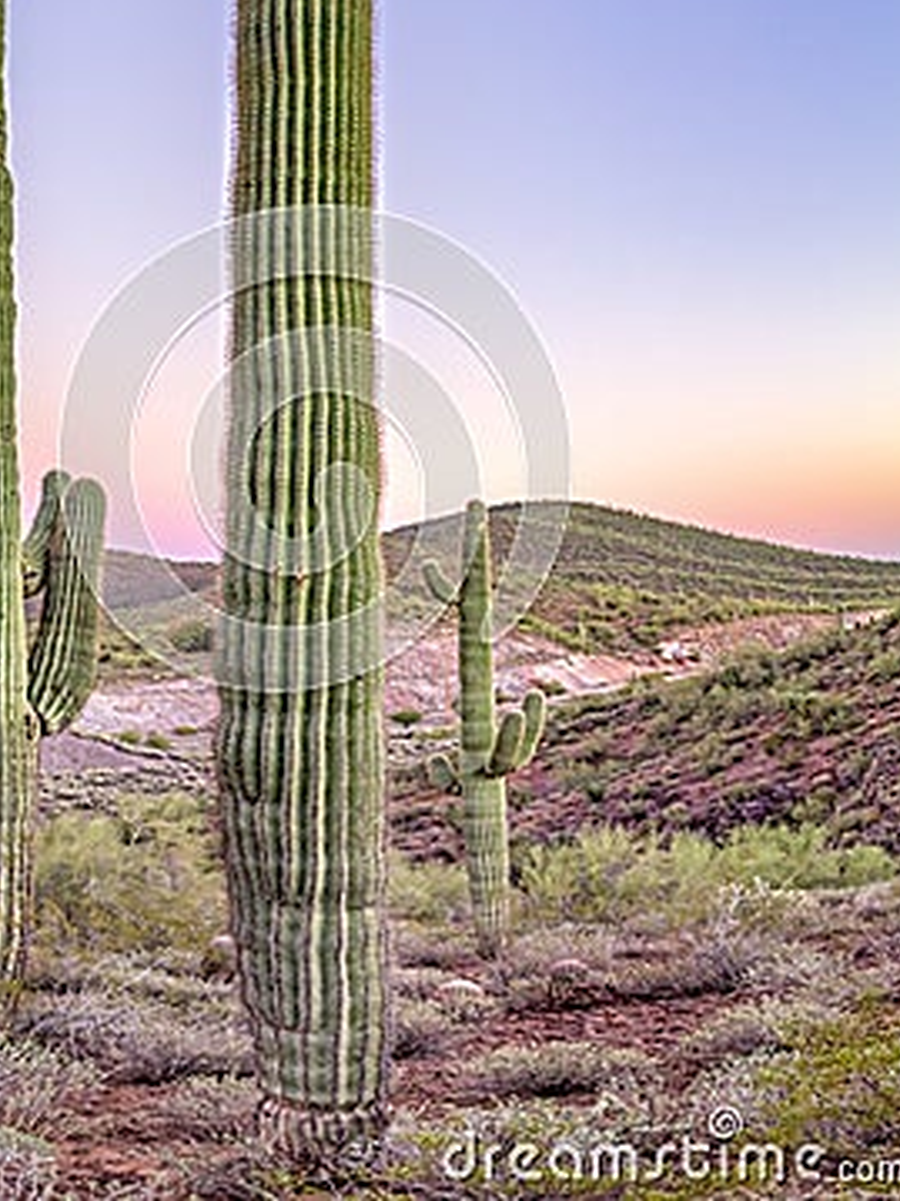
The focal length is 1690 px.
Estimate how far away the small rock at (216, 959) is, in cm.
1108.2
